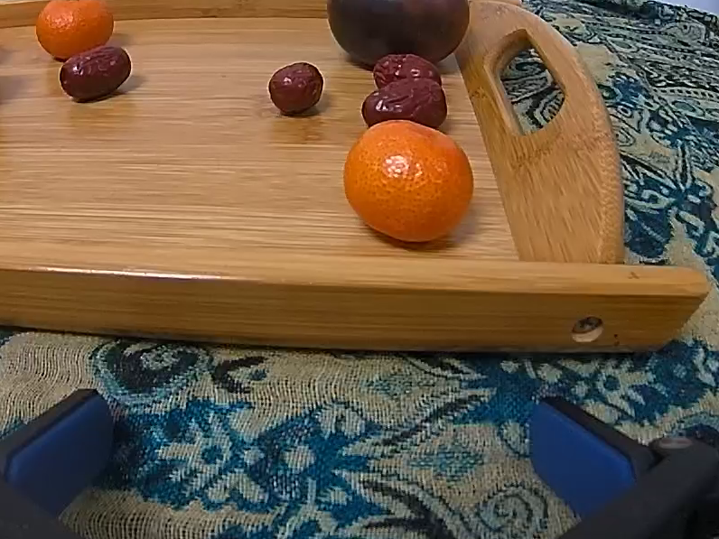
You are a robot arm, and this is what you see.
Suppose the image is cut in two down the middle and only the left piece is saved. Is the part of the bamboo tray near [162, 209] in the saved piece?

yes

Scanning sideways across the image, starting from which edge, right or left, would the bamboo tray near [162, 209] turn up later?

right

